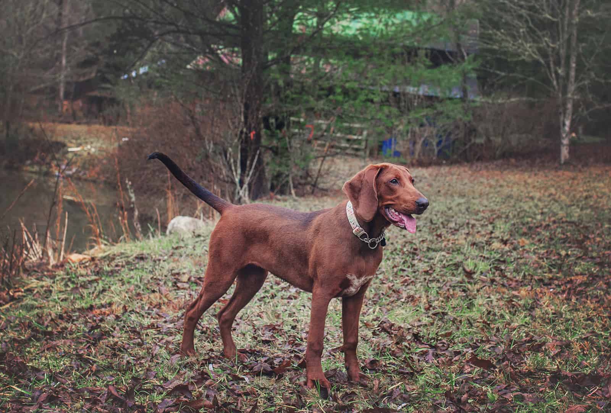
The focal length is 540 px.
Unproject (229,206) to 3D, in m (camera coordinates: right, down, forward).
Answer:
(-0.60, 0.00, 4.26)

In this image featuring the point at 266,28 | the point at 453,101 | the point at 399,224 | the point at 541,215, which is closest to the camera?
the point at 399,224

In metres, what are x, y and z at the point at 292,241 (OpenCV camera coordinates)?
(-0.09, 0.25, 3.88)

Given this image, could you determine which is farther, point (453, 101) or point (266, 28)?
point (453, 101)

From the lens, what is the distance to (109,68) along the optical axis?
13.2 m

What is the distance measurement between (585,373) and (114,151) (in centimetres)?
1211

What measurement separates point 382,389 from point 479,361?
0.89m

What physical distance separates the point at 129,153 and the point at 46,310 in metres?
11.0

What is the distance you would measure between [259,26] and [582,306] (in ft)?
29.2

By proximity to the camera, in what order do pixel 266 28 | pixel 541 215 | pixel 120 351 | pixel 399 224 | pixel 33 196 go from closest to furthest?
pixel 399 224 → pixel 120 351 → pixel 541 215 → pixel 266 28 → pixel 33 196

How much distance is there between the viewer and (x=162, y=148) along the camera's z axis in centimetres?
1495

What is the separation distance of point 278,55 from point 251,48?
999 mm

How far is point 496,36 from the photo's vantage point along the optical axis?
70.4ft

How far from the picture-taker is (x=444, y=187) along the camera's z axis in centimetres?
1555

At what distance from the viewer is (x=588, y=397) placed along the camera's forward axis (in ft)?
12.3

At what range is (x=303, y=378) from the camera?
13.2 ft

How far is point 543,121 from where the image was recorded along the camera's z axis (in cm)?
2186

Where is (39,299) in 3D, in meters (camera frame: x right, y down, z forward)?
(-3.26, 1.14, 6.61)

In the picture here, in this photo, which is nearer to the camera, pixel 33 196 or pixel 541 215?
pixel 541 215

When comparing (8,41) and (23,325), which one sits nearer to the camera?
(23,325)

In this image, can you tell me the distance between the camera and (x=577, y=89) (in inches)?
862

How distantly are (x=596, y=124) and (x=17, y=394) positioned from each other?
2606 cm

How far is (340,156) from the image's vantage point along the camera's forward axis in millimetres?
21938
